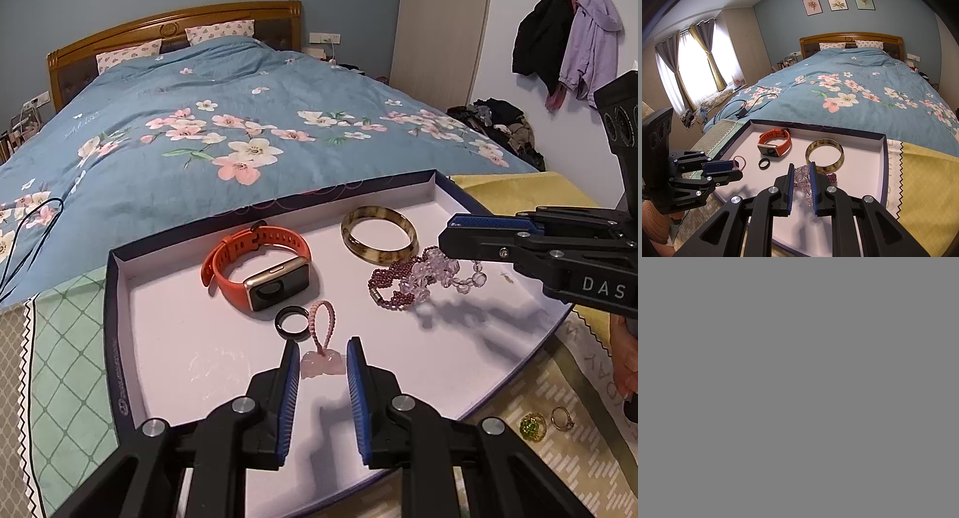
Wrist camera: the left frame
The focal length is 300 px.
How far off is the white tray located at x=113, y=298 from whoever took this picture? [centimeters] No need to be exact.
15

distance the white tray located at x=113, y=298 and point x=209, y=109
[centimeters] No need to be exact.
68

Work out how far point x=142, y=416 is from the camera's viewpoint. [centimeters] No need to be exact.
12

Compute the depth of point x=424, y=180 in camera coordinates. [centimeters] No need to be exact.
28

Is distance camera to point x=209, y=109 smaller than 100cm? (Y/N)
Y

